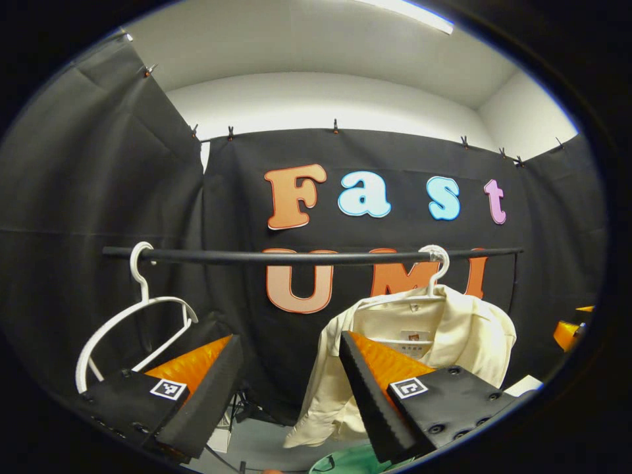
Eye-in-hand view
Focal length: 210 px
- the spot at (214, 184) range from camera: 1.02 m
- depth diff the spot at (226, 163) - the spot at (178, 191): 0.25 m
- depth of the spot at (363, 353): 0.11 m
- depth at the spot at (130, 318): 0.40 m
- range to the spot at (384, 298): 0.34 m
